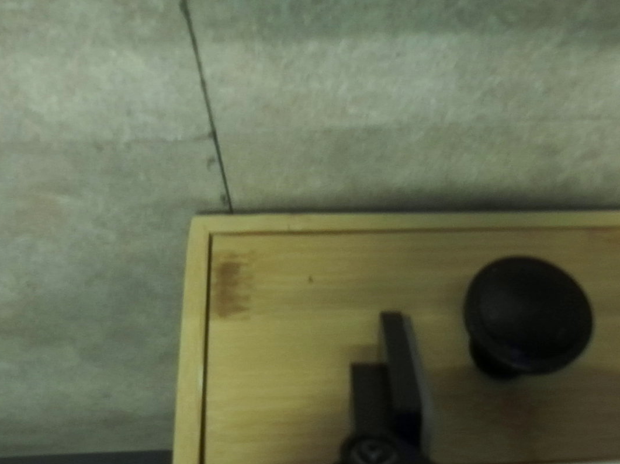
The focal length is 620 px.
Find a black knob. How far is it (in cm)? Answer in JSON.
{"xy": [527, 309], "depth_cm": 15.9}
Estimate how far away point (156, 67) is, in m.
0.137
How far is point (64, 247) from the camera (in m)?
0.200
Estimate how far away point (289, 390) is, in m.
0.162
